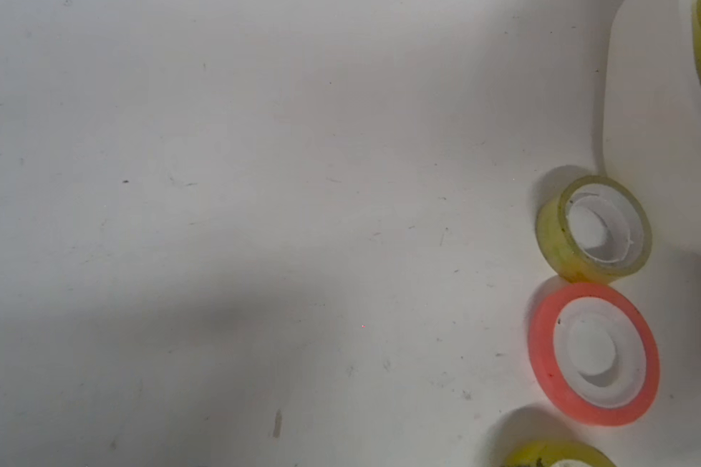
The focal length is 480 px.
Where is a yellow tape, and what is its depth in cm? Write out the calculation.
Location: (593, 220)
Endpoints: (544, 256), (641, 207)
Size in the image = sqrt((641 - 544)^2 + (256 - 207)^2) = 109 px
Actual size ≈ 4.7 cm
Distance from the camera = focal length * actual size / size in the image = 480 * 4.7 / 109 = 20.7 cm
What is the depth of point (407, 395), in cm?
17.6
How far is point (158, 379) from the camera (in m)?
0.163
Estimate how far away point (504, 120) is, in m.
0.230
